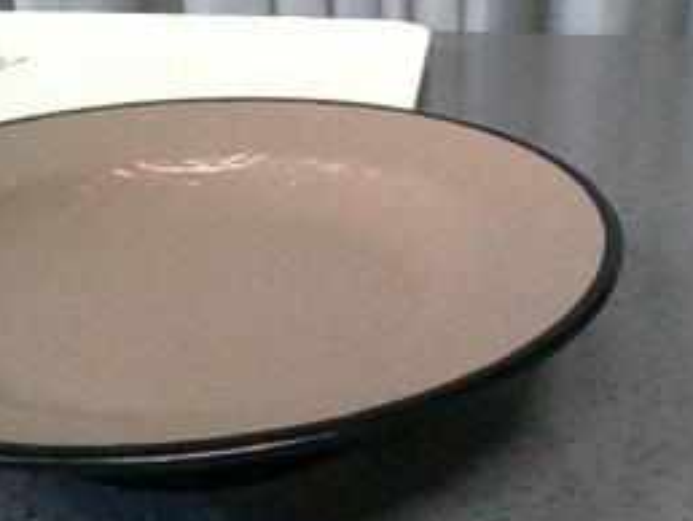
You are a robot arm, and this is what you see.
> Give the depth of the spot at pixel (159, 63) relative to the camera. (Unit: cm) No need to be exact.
Estimated at 64 centimeters.
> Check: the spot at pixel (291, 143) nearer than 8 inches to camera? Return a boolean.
False
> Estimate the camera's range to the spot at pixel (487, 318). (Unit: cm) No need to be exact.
That's 25 centimeters.
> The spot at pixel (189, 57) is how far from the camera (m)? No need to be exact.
I'd say 0.65 meters.
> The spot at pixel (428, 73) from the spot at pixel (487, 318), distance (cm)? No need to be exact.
It's about 41 centimeters.
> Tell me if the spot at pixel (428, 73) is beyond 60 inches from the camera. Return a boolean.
False
